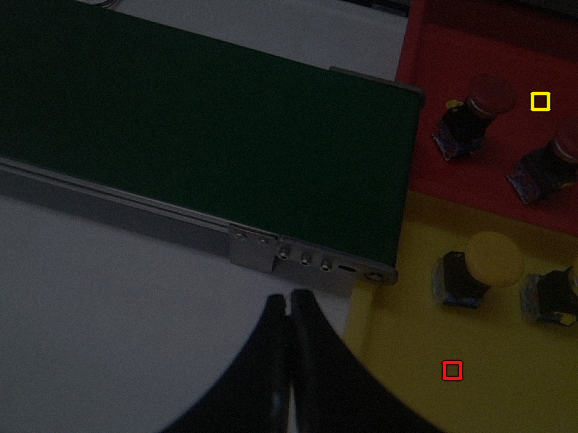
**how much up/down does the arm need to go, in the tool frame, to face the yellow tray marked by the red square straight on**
15.3 cm down

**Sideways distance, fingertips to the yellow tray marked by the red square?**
11.5 cm right

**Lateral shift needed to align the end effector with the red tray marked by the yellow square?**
25.0 cm right

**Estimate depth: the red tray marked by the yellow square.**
45.2 cm

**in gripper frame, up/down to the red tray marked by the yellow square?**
1.1 cm up

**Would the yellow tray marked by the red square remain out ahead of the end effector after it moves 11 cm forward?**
Yes

